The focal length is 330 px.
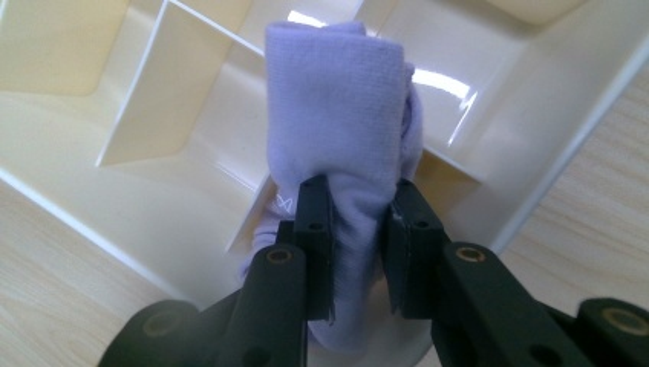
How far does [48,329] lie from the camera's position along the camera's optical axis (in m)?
0.200

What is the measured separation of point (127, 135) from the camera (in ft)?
0.403

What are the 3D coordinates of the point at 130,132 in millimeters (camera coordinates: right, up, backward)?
(-72, 19, -124)

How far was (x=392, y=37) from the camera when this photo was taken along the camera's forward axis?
0.139m

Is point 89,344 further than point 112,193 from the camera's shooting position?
Yes

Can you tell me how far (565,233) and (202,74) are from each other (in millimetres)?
169

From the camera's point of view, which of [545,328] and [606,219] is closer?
[545,328]

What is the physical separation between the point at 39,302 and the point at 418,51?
25.3cm

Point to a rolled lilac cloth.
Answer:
(342, 129)

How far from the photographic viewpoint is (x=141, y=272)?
0.288ft

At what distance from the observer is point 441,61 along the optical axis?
0.448 feet

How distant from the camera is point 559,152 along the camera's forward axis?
66mm

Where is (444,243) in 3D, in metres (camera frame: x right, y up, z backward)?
(0.027, -0.013, -0.073)

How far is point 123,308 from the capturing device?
18.7 centimetres

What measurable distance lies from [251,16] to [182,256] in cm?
10.9

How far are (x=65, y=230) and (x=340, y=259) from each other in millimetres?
180

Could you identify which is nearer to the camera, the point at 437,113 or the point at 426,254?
the point at 426,254

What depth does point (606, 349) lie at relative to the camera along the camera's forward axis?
0.052 metres
